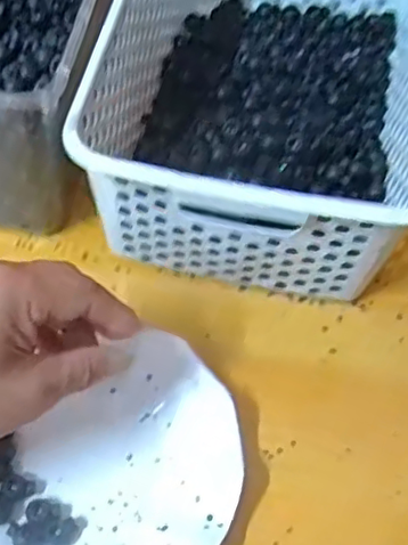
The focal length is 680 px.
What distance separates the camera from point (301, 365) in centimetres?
44.0

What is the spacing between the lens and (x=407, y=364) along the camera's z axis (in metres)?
0.45

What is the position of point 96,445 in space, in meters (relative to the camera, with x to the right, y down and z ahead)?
(-0.065, 0.105, 0.404)

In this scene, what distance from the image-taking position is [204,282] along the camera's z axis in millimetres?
477

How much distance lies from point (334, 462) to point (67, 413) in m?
0.17

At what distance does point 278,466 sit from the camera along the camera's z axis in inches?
15.89

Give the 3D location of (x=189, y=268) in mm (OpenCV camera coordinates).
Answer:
(-10, -2, 455)

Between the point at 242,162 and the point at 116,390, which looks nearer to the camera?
the point at 116,390

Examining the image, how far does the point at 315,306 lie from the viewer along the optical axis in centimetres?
46.8

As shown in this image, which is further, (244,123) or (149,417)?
(244,123)

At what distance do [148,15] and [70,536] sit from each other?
1.274 ft

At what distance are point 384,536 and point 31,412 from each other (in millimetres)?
217

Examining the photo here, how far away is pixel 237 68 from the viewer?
0.55 metres

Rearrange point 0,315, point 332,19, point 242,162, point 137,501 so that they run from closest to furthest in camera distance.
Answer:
point 0,315 < point 137,501 < point 242,162 < point 332,19

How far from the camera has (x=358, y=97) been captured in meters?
0.55

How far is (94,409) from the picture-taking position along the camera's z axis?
41.6cm

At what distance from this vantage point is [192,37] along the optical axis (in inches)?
22.97

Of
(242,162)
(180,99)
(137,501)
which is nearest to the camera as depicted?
(137,501)

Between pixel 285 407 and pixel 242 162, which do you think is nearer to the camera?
pixel 285 407

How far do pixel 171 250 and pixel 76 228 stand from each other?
0.09m

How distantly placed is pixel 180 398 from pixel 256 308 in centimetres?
8.8

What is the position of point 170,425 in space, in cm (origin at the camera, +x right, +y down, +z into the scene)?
(-2.0, 9.2, 40.3)

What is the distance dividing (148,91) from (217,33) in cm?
9.0
